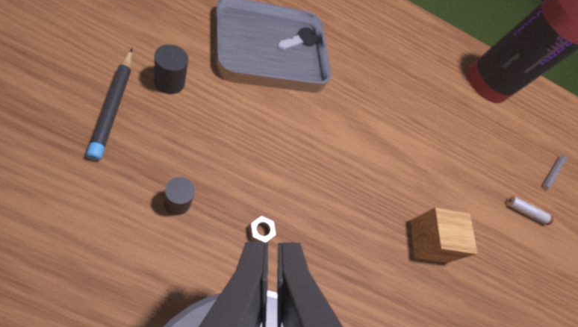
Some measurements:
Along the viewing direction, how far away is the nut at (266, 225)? 26.9 cm
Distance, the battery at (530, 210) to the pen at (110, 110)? 37.2 cm
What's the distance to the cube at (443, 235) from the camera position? 28.3 cm
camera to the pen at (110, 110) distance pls 26.3 cm
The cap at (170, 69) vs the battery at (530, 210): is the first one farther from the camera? no
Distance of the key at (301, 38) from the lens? 36.1 cm
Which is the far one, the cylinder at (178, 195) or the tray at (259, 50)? the tray
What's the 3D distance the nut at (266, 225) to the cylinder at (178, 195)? 6.7 cm
